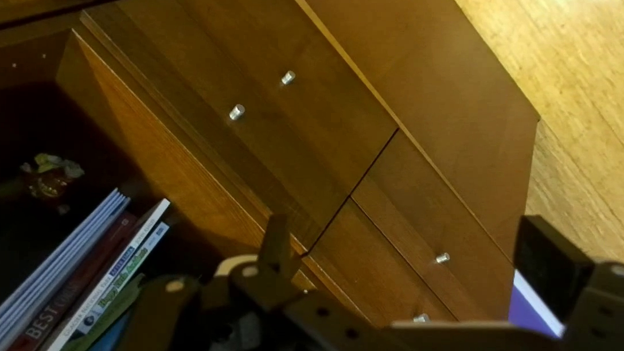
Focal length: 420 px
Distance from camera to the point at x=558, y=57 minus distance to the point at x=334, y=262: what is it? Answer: Roughly 0.708 m.
